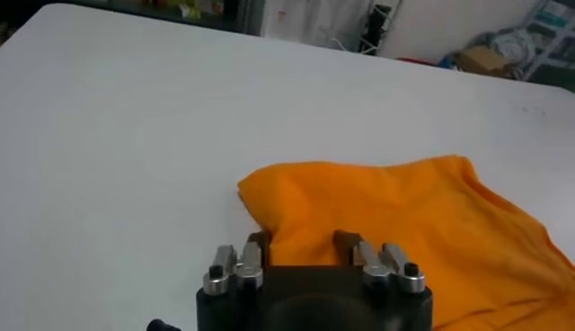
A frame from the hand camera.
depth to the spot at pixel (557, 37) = 2.04 metres.
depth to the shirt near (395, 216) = 0.27 metres.
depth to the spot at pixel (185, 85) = 0.36 metres.
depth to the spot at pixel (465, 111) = 0.52 metres.
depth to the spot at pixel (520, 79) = 2.14 metres.
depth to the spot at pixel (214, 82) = 0.38 metres.
